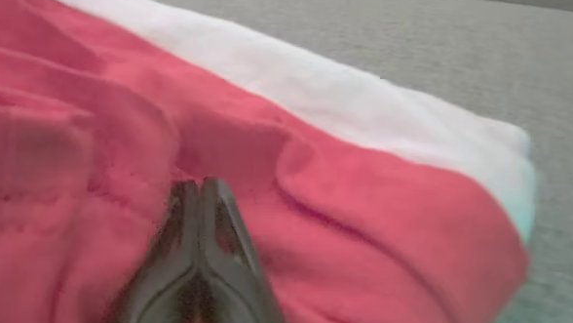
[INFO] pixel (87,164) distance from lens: 85 millimetres
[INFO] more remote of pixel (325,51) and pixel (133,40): pixel (325,51)
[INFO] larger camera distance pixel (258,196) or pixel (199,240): pixel (258,196)
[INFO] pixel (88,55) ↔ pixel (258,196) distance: 54 millimetres
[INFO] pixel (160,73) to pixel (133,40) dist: 19 millimetres
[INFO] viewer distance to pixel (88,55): 110 millimetres
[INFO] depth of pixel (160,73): 109 millimetres
